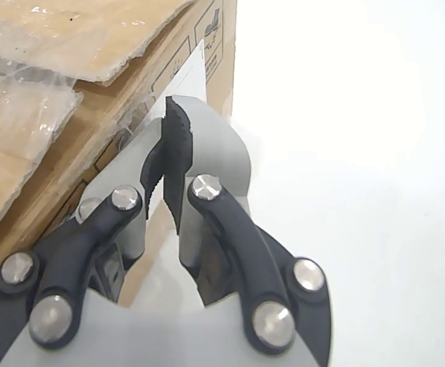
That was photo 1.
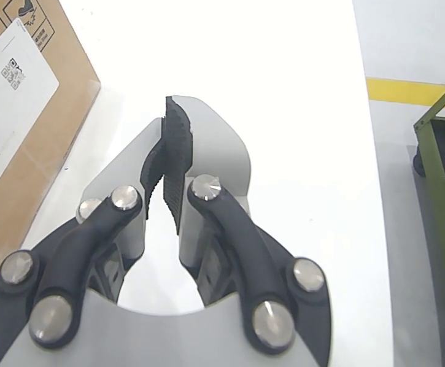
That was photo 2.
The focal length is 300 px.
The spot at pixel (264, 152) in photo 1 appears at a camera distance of 27.2 centimeters.
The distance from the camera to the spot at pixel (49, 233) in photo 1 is 9.2 centimeters.
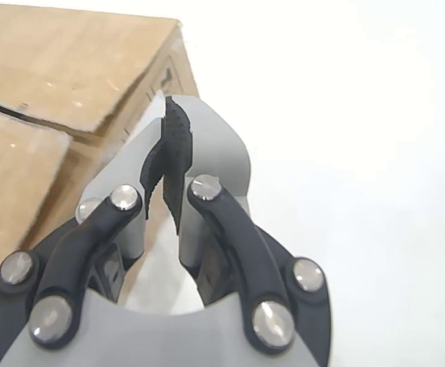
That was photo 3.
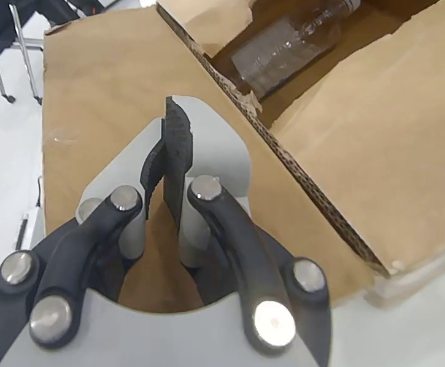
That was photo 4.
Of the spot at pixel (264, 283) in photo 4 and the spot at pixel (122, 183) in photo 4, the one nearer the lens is the spot at pixel (264, 283) in photo 4.
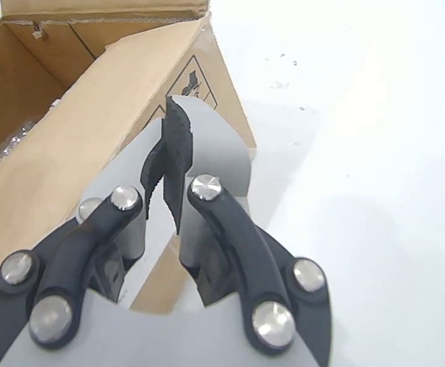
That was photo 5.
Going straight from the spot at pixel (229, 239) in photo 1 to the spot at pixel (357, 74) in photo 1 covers 29.0 centimeters.
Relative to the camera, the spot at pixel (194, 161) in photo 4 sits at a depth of 9.4 centimeters.
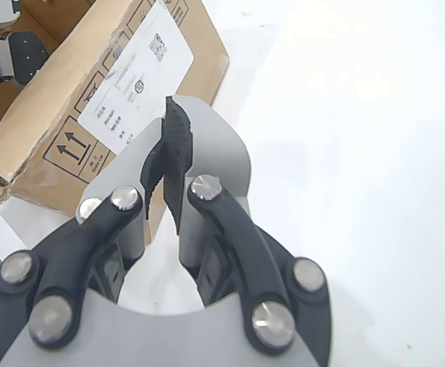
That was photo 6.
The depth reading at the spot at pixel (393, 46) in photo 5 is 30.4 centimeters.
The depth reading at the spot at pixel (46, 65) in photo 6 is 22.7 centimeters.
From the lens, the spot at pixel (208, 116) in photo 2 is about 10.7 centimeters away.
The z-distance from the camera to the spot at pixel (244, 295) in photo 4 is 7.1 centimeters.
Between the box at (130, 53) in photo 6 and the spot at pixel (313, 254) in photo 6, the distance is 20.9 centimeters.
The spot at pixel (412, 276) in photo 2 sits 85.8 centimeters from the camera.
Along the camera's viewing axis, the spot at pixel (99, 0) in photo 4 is 186.7 centimeters out.
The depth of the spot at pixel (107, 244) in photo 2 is 8.0 centimeters.
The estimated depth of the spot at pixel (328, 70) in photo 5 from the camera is 31.3 centimeters.
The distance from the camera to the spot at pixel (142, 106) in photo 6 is 23.9 centimeters.
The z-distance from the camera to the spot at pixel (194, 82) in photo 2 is 32.3 centimeters.
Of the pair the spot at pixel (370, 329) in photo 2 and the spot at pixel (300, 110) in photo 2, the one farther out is the spot at pixel (300, 110) in photo 2.
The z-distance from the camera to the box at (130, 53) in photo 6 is 21.2 centimeters.
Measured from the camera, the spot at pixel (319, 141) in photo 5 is 28.5 centimeters away.
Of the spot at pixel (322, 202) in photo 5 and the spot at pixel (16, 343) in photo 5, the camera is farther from the spot at pixel (322, 202) in photo 5.
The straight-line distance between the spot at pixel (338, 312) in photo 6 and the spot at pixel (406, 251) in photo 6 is 6.1 centimeters.
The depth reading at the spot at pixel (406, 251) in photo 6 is 22.8 centimeters.
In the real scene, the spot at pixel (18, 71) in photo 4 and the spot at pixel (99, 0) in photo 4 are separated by 89.1 centimeters, point to point.
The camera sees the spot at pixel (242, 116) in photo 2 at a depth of 30.7 centimeters.
